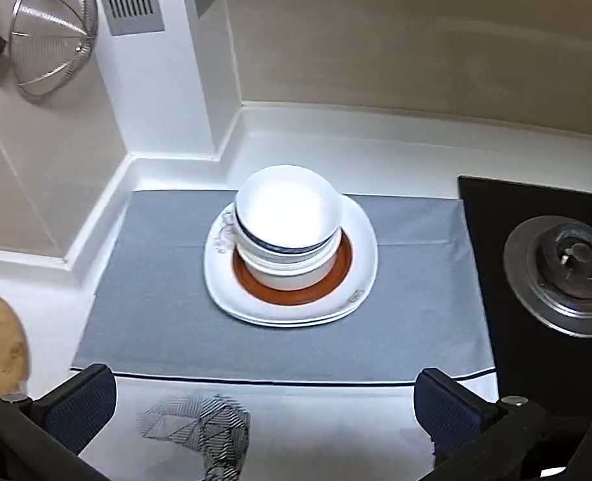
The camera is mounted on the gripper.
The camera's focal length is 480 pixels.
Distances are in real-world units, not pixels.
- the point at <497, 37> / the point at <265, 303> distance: 521 mm.
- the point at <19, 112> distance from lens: 464 mm.
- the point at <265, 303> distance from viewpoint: 575 mm.
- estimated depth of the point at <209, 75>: 657 mm.
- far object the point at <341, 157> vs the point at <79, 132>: The point at <341, 157>.
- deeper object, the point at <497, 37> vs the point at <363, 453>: The point at <497, 37>.
